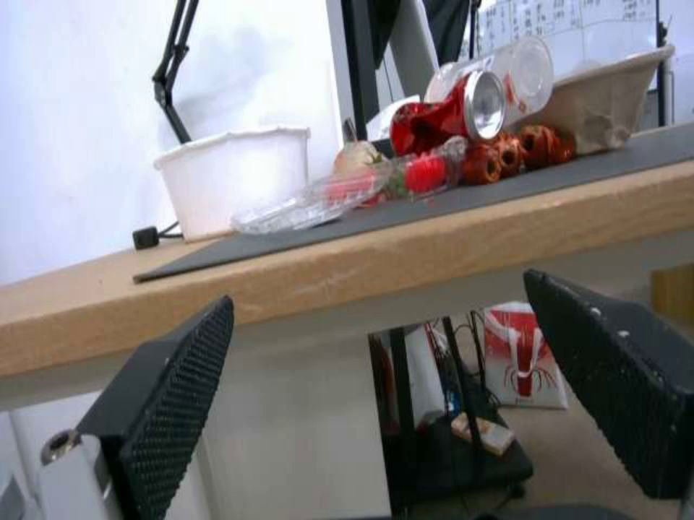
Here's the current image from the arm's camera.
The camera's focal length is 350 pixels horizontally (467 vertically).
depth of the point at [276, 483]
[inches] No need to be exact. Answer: 37 in
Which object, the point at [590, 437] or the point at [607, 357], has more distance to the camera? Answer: The point at [590, 437]
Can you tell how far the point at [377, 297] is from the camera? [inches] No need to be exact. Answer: 8 in
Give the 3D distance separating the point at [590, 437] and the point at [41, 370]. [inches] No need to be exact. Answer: 58 in
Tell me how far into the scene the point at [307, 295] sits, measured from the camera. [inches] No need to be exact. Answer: 7 in
